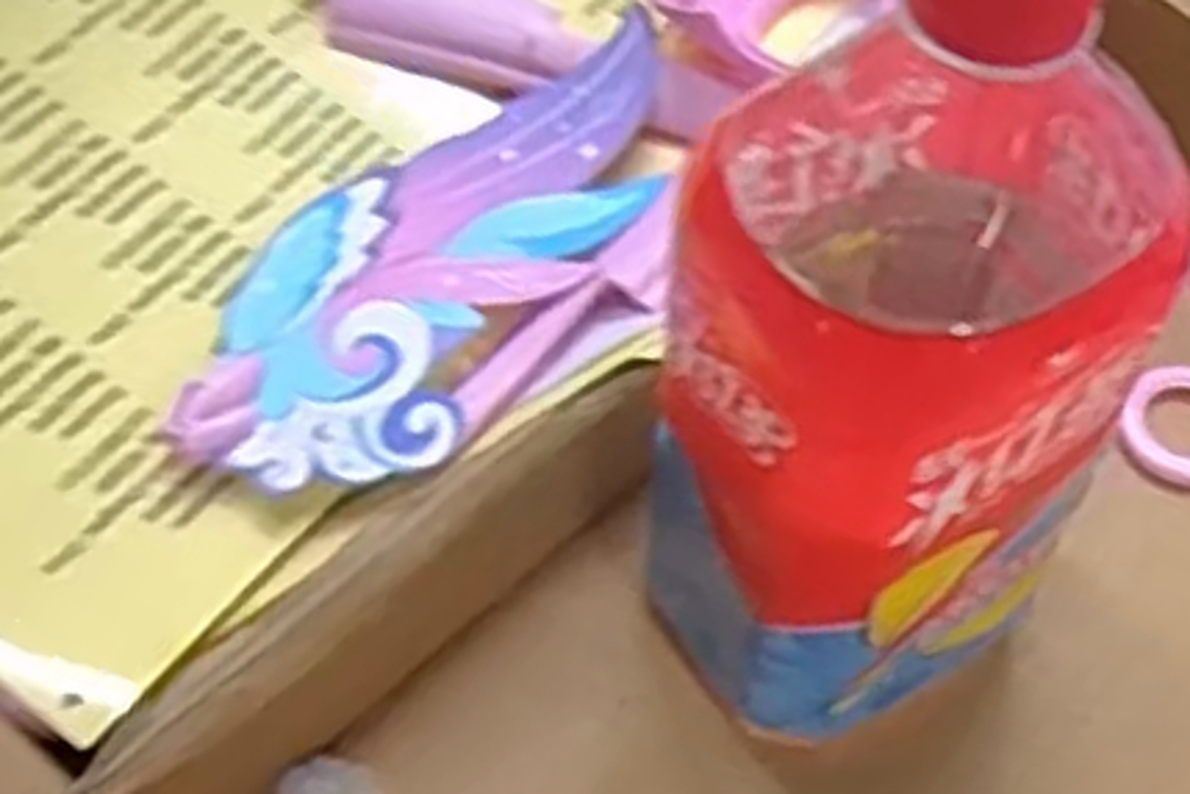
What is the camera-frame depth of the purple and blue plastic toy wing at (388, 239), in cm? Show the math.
Opposite edges: (178, 455), (660, 174)
Real size parallel to the image plane ≈ 14.1 cm
Apparent size = √((660 - 178)² + (455 - 174)²) = 558 px
Focal length ≈ 1700 px
Distance = focal length × real size / apparent size = 1700 × 14.1 / 558 = 43.0 cm
